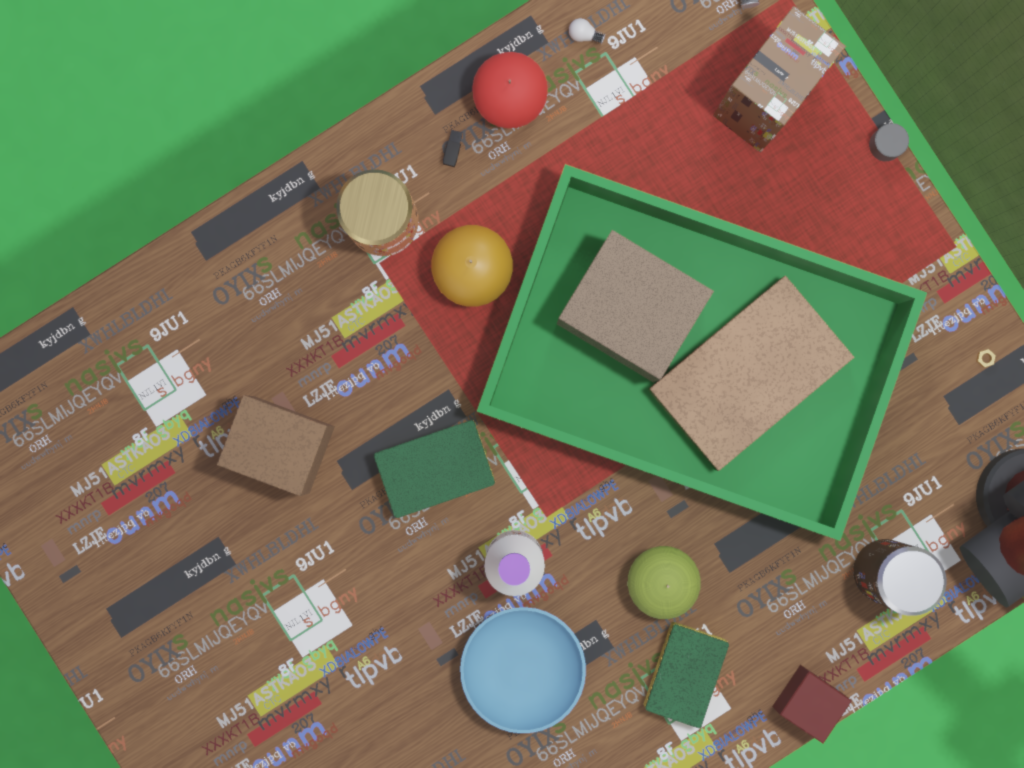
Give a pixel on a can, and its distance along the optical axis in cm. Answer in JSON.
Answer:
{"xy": [377, 212], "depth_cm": 158.9}

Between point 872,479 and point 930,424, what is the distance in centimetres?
8.3

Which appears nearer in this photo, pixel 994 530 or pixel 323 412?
pixel 994 530

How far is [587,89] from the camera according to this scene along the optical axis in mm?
1703

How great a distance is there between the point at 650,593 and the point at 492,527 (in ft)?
0.593

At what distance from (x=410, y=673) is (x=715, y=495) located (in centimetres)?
36.5

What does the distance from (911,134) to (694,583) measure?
102.7cm

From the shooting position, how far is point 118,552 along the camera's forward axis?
5.544ft

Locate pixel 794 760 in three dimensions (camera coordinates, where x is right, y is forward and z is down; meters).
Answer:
(0.408, 2.365, 0.543)

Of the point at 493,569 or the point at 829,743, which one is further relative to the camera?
the point at 829,743

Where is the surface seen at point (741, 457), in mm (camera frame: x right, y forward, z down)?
(236, 1688, 76)

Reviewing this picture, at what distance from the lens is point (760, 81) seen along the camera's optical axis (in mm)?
1549

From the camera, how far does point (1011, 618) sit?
237.0 centimetres

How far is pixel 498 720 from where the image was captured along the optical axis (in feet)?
5.439

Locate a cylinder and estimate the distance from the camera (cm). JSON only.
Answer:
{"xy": [889, 142], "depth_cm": 166.9}

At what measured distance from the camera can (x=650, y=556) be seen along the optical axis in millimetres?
1636

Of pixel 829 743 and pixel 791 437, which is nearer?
pixel 791 437

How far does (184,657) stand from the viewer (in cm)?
168.7

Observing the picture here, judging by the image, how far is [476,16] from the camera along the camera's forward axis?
2.398 metres
